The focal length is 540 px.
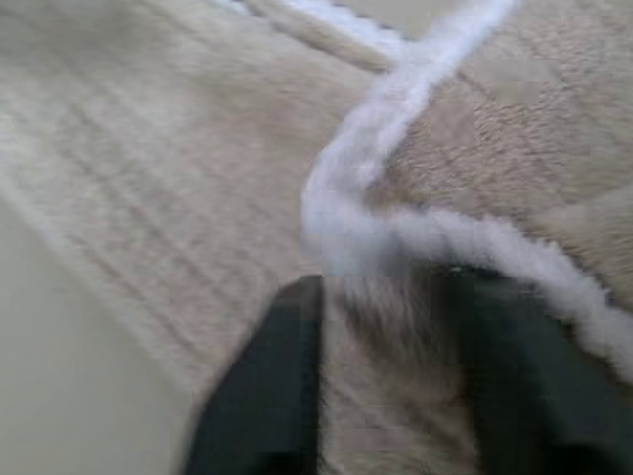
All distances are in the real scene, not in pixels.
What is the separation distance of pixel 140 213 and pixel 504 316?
9.0 centimetres

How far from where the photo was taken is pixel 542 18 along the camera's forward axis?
10.5 cm

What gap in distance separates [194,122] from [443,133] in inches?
2.47

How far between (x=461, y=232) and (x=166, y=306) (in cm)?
6.5

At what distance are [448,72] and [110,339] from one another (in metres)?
0.091

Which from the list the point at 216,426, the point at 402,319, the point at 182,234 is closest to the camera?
the point at 216,426

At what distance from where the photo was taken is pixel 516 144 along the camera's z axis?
0.097 m

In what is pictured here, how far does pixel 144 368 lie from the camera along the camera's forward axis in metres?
0.112

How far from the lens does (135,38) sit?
0.147 m

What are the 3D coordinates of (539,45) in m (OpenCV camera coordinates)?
(0.044, -0.038, 0.103)

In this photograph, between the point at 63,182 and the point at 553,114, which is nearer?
the point at 553,114

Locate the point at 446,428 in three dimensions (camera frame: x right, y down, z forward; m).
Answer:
(0.021, 0.031, 0.086)

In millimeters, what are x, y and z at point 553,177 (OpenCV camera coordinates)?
(42, -11, 92)

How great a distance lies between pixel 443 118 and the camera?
4.07 inches

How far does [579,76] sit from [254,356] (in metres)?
0.079

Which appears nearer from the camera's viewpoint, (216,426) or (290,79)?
(216,426)

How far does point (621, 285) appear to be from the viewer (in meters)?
0.081

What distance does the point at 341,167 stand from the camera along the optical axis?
0.104 m

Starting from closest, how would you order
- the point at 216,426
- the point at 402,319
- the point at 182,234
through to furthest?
the point at 216,426
the point at 402,319
the point at 182,234

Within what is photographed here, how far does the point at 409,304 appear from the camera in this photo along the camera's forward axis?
8.7 centimetres

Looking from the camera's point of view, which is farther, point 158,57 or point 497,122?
point 158,57

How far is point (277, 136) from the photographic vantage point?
120 mm

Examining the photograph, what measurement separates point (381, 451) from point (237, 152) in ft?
0.237
